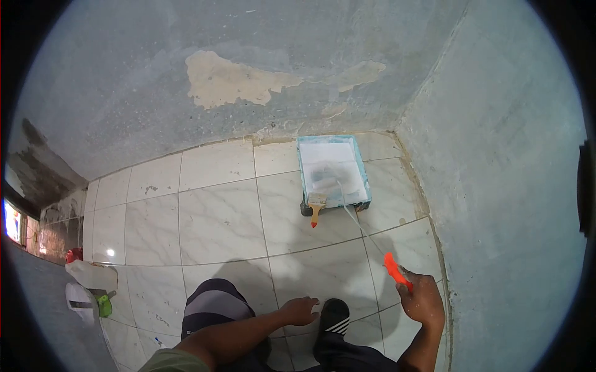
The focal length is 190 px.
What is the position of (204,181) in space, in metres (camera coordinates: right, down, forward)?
(-0.444, -0.031, 0.826)

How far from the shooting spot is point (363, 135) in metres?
0.965

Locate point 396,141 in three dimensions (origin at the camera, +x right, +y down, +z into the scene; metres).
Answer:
(0.551, -0.259, 0.963)

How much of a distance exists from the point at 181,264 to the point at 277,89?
85.6 cm

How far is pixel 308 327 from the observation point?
609mm

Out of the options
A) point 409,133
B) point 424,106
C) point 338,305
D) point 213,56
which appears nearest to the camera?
point 213,56

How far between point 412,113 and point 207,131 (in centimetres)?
106.5

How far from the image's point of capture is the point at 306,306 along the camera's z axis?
463mm

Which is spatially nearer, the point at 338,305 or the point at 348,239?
the point at 338,305

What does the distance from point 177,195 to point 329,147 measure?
0.769 m

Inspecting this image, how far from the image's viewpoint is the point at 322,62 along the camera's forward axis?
1.969 ft

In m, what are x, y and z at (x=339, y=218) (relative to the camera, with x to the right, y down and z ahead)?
(0.174, 0.132, 0.806)

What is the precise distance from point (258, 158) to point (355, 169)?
45.1 cm

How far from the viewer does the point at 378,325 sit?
0.615 m

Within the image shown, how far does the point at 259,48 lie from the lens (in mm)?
501

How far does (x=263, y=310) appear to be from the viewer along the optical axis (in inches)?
25.00

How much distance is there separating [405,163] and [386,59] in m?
0.556

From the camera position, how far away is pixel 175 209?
77.4cm

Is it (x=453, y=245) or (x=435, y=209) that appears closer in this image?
(x=453, y=245)

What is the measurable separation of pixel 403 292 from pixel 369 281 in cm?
43.1

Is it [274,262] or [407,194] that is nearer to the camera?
[274,262]

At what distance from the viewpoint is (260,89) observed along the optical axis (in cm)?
67.7

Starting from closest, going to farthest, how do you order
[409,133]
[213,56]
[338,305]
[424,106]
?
1. [213,56]
2. [338,305]
3. [424,106]
4. [409,133]
